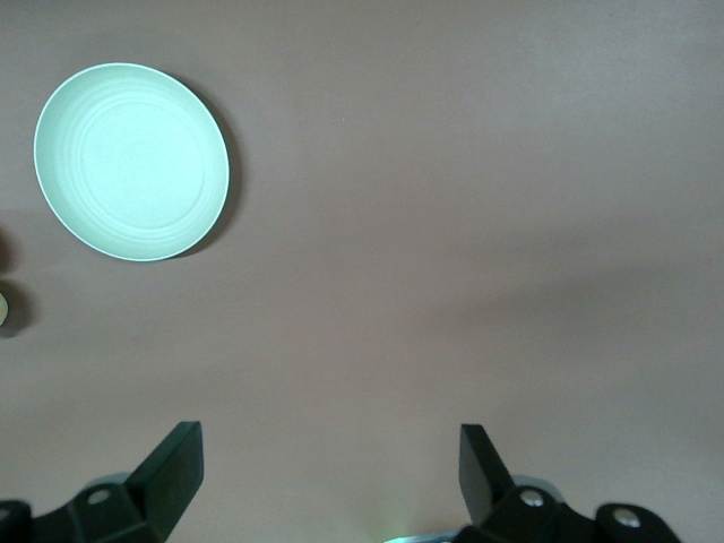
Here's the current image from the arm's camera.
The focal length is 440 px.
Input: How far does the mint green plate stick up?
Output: 0.025 metres
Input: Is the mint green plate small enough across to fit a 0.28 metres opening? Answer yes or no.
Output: Yes
